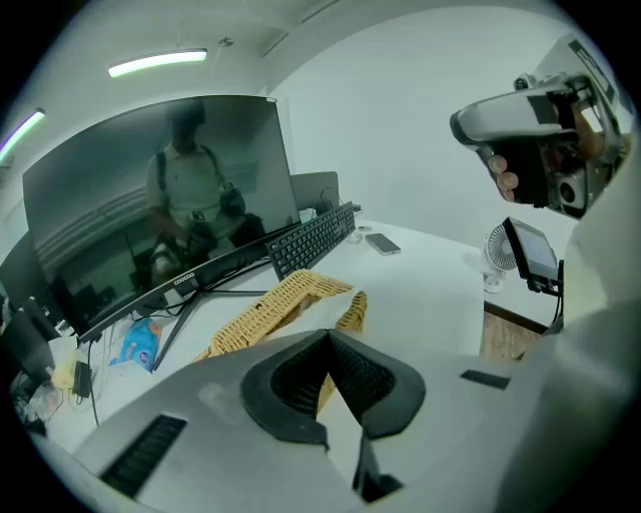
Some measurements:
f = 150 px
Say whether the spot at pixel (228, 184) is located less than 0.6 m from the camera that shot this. yes
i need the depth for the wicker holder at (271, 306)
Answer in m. approx. 0.191 m
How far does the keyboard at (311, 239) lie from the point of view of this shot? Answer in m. approx. 0.414 m
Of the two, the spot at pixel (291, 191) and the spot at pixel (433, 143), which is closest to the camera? the spot at pixel (291, 191)
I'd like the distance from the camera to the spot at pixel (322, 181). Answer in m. approx. 0.535 m
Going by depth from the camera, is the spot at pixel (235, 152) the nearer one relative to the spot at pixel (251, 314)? no
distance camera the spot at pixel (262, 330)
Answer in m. approx. 0.161 m
